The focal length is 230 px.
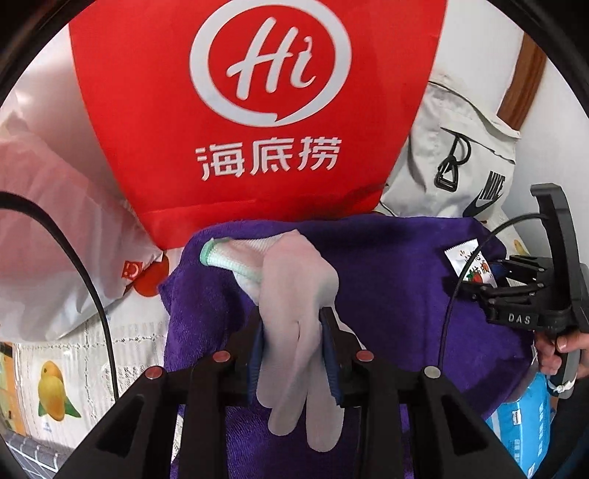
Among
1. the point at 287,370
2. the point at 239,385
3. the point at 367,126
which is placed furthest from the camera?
the point at 367,126

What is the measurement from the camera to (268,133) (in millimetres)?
122

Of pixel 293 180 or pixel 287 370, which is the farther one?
pixel 293 180

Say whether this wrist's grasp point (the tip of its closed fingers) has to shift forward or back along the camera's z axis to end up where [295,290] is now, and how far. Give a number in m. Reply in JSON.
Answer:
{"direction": "back", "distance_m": 0.018}

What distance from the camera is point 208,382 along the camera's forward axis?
6.1 cm

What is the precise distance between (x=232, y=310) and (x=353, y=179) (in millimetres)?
138

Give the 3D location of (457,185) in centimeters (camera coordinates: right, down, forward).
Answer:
(18.3, -7.7, 18.9)

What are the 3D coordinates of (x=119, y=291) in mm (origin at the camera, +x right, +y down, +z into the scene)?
(-150, 31, 155)

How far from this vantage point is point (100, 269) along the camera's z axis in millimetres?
133

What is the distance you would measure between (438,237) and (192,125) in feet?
0.846

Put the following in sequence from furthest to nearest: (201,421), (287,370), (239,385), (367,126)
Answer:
(367,126) > (287,370) > (239,385) > (201,421)

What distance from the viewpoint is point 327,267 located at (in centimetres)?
13.0

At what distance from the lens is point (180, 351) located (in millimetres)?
113

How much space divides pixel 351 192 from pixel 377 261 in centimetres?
7.1

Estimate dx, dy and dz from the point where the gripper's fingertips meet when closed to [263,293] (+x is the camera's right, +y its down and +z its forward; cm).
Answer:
(-1.4, -1.6, -1.8)

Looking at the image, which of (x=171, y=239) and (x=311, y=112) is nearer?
(x=311, y=112)

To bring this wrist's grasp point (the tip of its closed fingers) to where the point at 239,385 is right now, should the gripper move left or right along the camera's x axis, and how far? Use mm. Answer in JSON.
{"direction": "left", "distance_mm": 17}

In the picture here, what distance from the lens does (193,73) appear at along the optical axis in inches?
3.05

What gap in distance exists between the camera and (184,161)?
0.123 meters

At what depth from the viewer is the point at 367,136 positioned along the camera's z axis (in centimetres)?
13.7

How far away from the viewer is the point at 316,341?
0.101 meters

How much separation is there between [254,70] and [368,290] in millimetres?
184

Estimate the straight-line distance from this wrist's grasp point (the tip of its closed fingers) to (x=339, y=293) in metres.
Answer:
0.069

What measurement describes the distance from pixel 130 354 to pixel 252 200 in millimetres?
164

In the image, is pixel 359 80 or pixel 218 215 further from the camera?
pixel 218 215

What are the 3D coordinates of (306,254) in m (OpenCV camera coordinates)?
(0.009, -0.001, 0.131)

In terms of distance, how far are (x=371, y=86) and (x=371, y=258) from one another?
15.0cm
